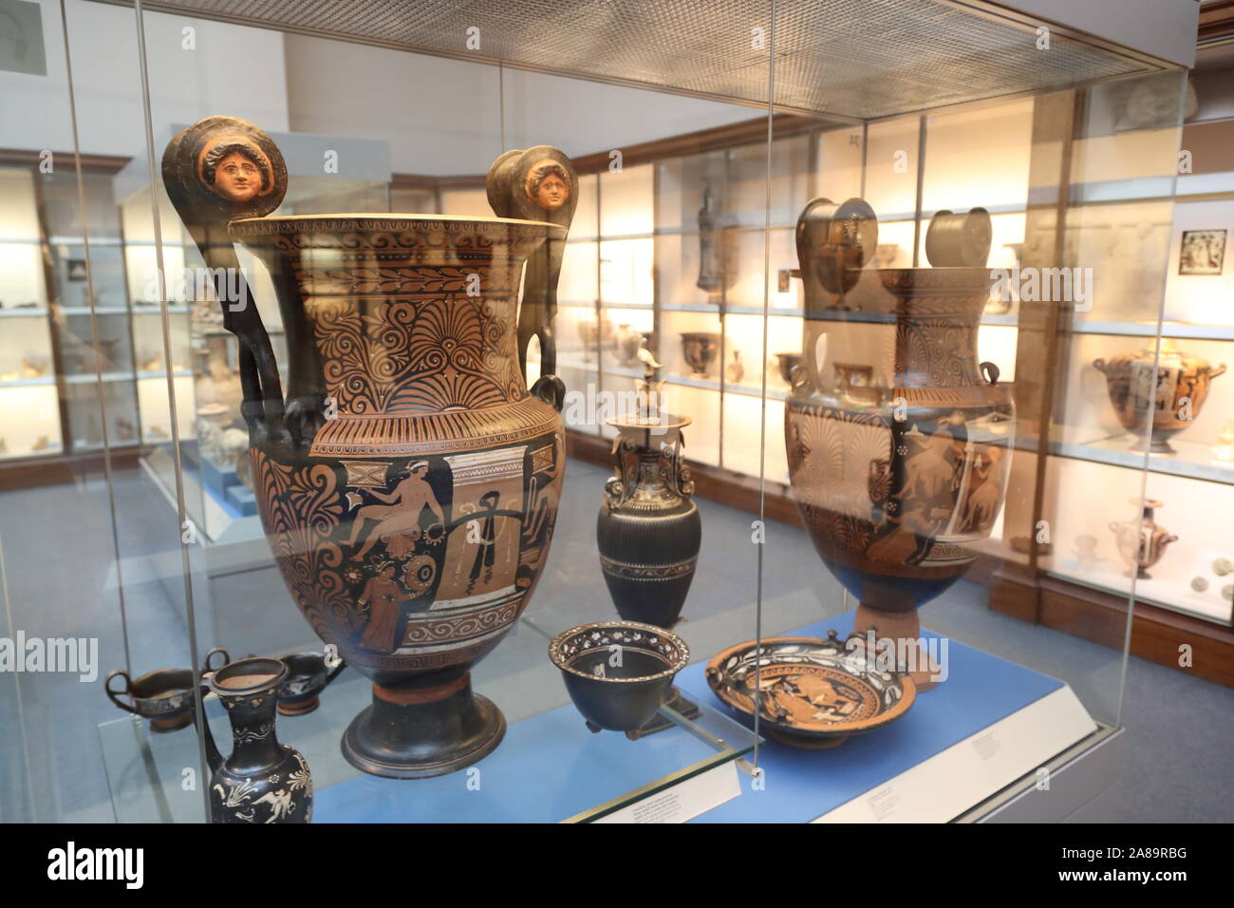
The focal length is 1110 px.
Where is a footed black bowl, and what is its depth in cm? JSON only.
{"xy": [617, 671], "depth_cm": 159.5}
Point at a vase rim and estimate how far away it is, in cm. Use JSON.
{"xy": [396, 217], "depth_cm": 124.1}
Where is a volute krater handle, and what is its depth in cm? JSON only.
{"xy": [205, 208], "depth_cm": 124.0}
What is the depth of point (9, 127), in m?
1.209
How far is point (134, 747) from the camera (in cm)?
150.0
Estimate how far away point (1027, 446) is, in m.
1.854
